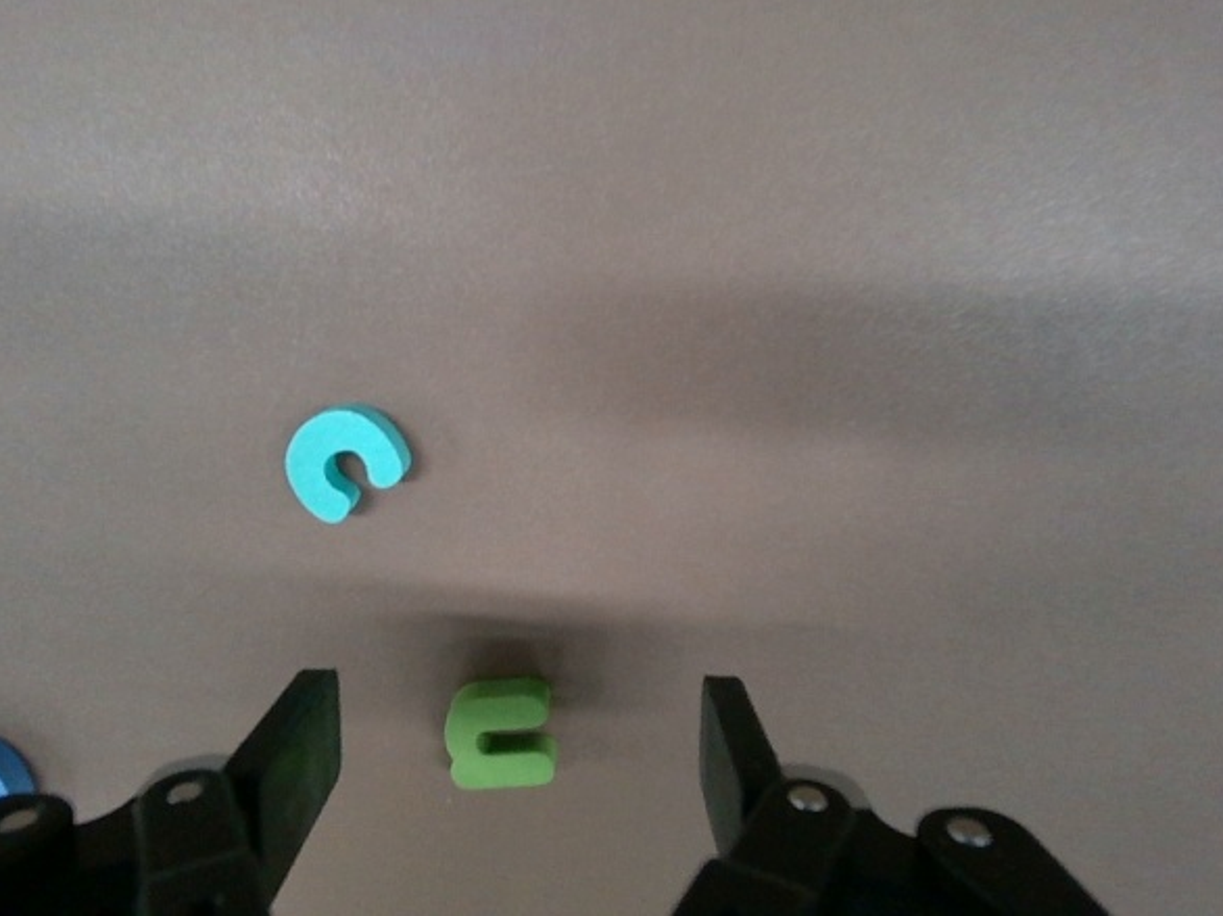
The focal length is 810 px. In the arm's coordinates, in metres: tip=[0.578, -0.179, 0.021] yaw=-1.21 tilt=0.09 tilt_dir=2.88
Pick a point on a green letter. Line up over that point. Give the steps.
Green letter: pixel (506, 729)
Where the gripper would land: (529, 680)
Offset right in the image ~ -0.007 m
Offset up in the image ~ -0.016 m
Image right, in the arm's axes = (cos(yaw), sin(yaw)) = (cos(-1.21), sin(-1.21)) = (0.353, -0.936)
Image up, in the arm's axes = (-sin(yaw), cos(yaw)) = (0.936, 0.353)
Move = offset right * image right + offset up * image up = -0.007 * (0.353, -0.936) + (-0.016) * (0.936, 0.353) = (-0.017, 0.001) m
New position = tip + move = (0.578, -0.179) + (-0.017, 0.001) = (0.561, -0.178) m
Distance to move = sqrt((-0.017)**2 + 0.001**2) = 0.017 m
Lined up before the move (within 0.02 m)? 0.017 < 0.02, so yes
